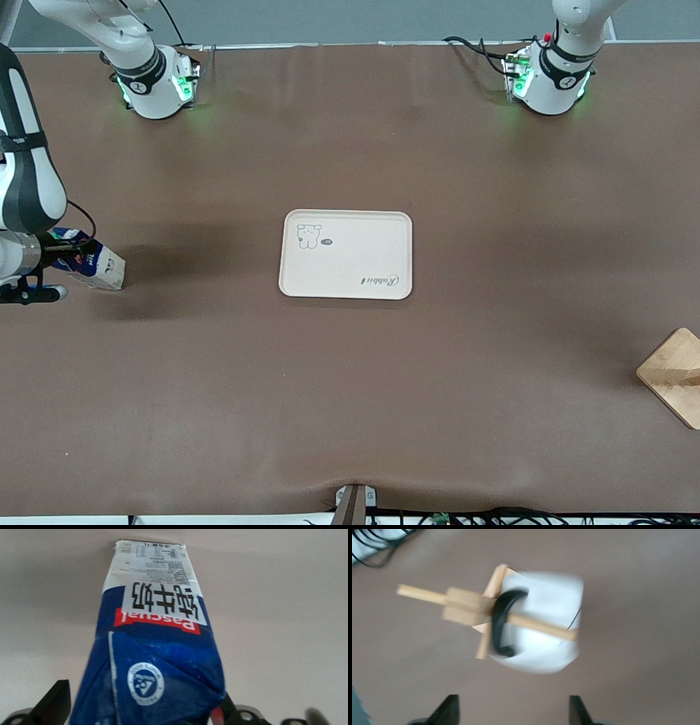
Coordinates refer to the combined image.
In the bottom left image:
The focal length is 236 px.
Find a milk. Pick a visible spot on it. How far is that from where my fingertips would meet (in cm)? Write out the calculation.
Where the fingertips would meet: at (139, 682), depth ≈ 16.4 cm
Milk: at (153, 651), depth ≈ 11.5 cm
Ahead = object depth - fingertip depth = 11.5 - 16.4 = -4.9 cm
Right of the fingertips ≈ 1.0 cm
Down from the fingertips ≈ -3.3 cm
Distance = √(ahead² + right² + down²) = √((-4.9)² + 1.0² + (-3.3)²) = 6.0 cm
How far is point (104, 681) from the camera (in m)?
0.102
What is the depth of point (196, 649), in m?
0.119
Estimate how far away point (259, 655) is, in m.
0.346
